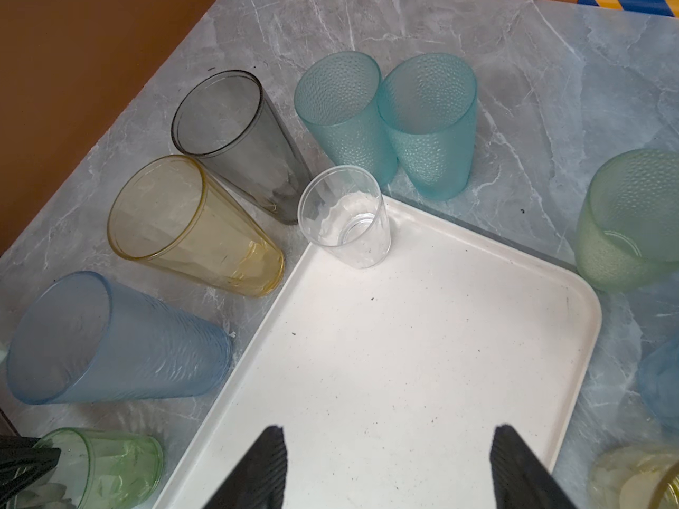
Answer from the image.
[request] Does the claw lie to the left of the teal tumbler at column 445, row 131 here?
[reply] Yes
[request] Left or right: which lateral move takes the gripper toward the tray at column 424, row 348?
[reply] Right
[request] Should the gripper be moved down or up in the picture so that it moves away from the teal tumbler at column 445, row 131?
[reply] Down
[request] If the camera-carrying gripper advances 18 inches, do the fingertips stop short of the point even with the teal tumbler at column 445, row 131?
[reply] No
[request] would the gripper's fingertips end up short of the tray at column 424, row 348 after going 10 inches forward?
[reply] No
